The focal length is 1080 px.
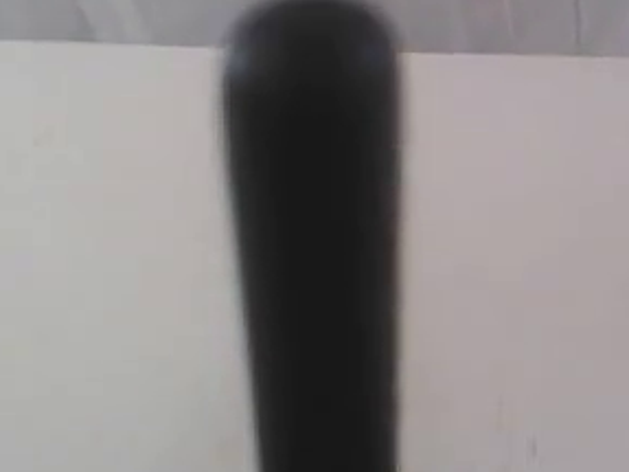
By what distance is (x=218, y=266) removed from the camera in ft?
1.866

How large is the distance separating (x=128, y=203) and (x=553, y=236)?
0.826ft

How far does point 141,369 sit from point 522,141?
23.6cm

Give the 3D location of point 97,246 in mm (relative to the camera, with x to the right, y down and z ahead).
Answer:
(-122, 6, 608)

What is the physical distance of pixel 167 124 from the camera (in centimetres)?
69.1

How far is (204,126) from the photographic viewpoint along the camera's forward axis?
2.221ft

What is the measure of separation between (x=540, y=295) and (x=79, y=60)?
0.432m

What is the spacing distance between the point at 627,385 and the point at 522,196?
13.6 cm

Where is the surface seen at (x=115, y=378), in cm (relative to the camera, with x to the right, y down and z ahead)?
(-9.7, 6.9, 52.2)

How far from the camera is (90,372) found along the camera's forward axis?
1.740 ft

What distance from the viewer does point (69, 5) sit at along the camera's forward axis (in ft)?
3.068

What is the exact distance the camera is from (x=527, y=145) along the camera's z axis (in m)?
0.580

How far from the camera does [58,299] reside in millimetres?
581

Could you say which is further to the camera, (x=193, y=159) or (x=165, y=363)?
(x=193, y=159)

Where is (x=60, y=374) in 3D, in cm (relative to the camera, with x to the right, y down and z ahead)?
(-12.6, 6.9, 53.4)

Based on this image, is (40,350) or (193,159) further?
(193,159)

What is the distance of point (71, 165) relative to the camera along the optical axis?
0.682 m

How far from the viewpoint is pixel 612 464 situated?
1.362 ft

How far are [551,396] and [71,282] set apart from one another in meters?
0.275
